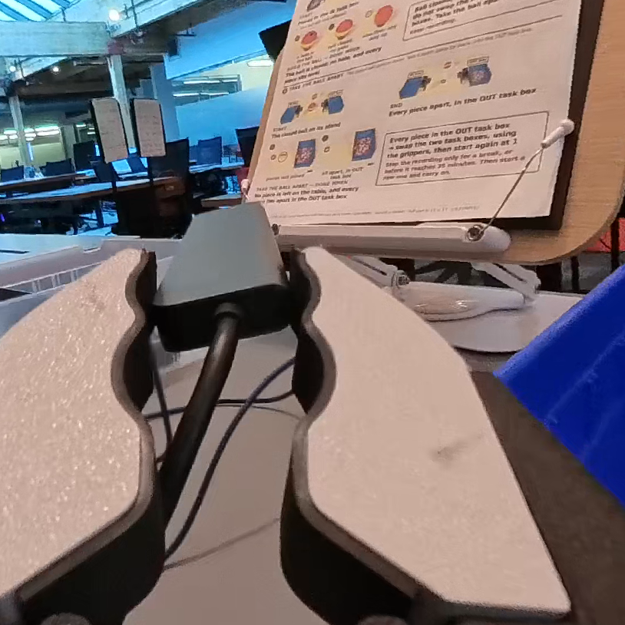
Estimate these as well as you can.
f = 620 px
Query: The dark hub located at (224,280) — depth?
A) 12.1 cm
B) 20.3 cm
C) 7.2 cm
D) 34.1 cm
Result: A) 12.1 cm
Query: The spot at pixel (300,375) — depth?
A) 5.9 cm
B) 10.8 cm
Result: B) 10.8 cm
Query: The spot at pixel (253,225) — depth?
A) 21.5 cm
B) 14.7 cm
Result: B) 14.7 cm
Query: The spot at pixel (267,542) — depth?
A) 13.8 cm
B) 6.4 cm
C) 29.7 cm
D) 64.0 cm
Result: C) 29.7 cm
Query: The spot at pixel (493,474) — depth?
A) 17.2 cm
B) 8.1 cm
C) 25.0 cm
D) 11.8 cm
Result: B) 8.1 cm
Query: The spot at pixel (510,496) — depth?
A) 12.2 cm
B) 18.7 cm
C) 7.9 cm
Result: C) 7.9 cm
